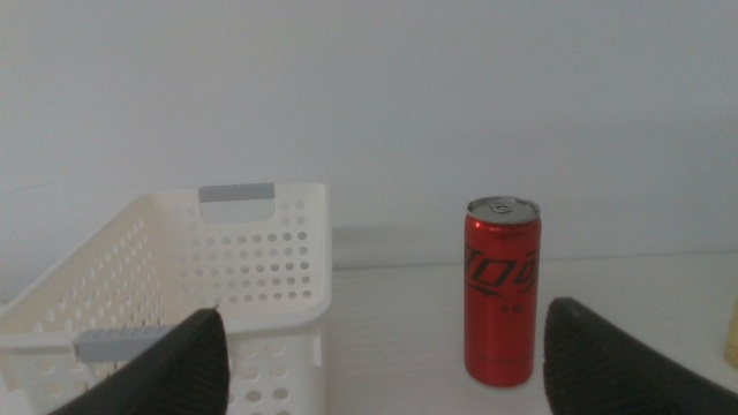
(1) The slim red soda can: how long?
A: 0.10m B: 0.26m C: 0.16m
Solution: C: 0.16m
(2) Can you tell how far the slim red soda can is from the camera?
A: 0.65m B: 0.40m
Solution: B: 0.40m
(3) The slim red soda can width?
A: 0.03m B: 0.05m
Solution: B: 0.05m
